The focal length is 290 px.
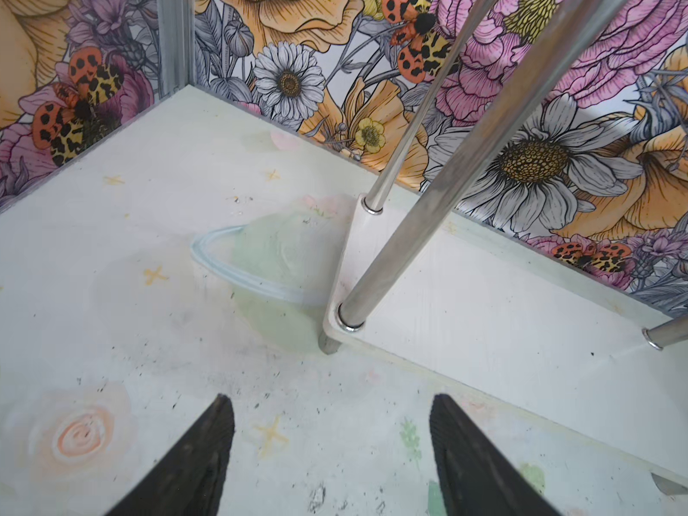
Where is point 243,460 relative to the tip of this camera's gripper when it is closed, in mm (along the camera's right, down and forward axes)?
(-79, 106, 143)

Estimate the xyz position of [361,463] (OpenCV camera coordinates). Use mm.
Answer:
(15, 175, 270)

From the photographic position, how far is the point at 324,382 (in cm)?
29.8

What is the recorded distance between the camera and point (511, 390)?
0.297 m

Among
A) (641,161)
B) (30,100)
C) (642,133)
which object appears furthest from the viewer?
(641,161)

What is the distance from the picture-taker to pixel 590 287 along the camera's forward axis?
23.78 inches

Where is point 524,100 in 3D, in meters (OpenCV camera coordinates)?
(0.073, -0.059, 0.117)

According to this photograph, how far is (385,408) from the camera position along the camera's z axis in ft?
1.007

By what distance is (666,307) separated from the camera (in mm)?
702

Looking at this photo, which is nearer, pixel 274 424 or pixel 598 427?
pixel 274 424

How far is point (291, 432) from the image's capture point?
0.262 metres

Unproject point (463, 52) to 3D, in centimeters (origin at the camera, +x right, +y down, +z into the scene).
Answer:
(17.7, -28.6, 42.8)

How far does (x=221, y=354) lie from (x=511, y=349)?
1.004 feet

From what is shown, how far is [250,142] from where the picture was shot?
46.3 centimetres

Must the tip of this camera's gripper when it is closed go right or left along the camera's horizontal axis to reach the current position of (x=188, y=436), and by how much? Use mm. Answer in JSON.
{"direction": "left", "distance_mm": 36}

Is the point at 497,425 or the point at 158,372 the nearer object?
the point at 158,372

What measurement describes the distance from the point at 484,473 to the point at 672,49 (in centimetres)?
59.7

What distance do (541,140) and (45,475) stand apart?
69.2 centimetres

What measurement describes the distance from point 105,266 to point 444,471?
1.085 feet

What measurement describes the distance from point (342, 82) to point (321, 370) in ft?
1.416

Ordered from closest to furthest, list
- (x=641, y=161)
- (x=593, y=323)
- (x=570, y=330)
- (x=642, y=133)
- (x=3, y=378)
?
(x=3, y=378), (x=570, y=330), (x=593, y=323), (x=642, y=133), (x=641, y=161)

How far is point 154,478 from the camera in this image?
0.205 feet

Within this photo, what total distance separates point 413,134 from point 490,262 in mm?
213

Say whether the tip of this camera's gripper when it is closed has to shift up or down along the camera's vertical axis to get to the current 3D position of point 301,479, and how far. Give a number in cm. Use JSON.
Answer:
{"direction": "down", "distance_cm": 12.5}

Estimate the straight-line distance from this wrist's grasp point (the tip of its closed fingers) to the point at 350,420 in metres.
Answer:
0.216

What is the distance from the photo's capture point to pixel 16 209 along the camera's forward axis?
27.6cm

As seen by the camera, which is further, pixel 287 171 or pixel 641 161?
pixel 641 161
